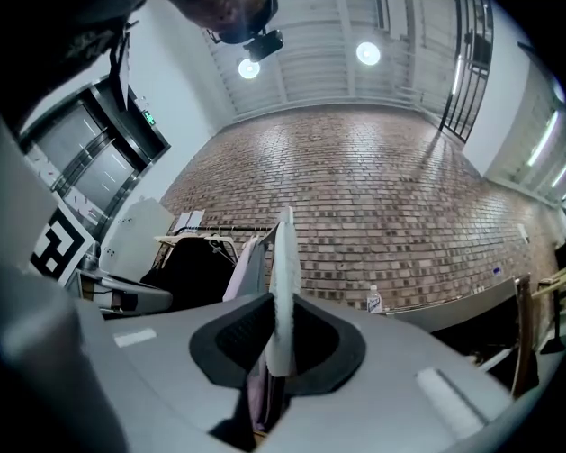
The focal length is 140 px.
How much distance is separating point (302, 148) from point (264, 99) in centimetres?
330.2

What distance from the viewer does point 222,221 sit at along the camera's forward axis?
4.195 ft

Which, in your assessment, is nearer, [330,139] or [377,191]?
[377,191]

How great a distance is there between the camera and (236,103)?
11.041ft

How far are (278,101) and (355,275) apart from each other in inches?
189.16

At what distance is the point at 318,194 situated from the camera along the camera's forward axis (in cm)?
119.5

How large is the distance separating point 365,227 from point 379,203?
0.969 feet

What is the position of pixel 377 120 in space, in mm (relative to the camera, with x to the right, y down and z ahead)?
(1854, -2073, 1912)

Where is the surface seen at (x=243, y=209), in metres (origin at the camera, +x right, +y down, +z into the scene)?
(-0.391, -0.169, 1.301)

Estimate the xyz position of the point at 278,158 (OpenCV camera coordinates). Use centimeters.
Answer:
(-5.9, -91.0, 168.3)

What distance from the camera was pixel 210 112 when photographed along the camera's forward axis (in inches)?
113.71

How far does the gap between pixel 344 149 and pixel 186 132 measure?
3409 millimetres

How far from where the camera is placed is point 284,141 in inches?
76.01

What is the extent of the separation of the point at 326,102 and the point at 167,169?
4.395 metres

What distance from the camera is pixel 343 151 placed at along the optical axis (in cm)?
149.1

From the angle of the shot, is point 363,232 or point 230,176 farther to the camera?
point 230,176

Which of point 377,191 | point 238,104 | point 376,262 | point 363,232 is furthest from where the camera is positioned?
point 238,104

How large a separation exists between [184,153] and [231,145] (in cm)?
121.1

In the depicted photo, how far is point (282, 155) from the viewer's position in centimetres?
170.6

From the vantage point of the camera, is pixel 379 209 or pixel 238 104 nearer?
pixel 379 209

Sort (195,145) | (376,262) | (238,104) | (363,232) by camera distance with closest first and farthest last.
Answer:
(376,262) → (363,232) → (195,145) → (238,104)

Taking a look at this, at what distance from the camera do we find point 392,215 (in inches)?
36.16

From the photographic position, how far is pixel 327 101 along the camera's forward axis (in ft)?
9.607
